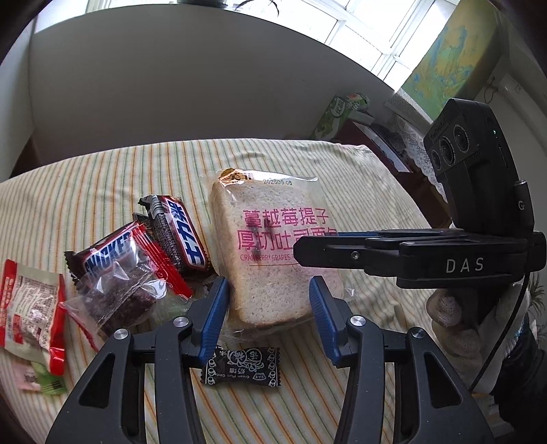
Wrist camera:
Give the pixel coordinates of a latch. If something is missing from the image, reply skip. skip
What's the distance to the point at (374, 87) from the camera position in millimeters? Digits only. 741
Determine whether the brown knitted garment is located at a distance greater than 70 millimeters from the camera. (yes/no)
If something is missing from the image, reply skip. skip
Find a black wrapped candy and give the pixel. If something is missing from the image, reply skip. (244, 367)
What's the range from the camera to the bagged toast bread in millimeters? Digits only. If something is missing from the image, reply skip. 123
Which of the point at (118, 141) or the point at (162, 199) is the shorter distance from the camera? point at (162, 199)
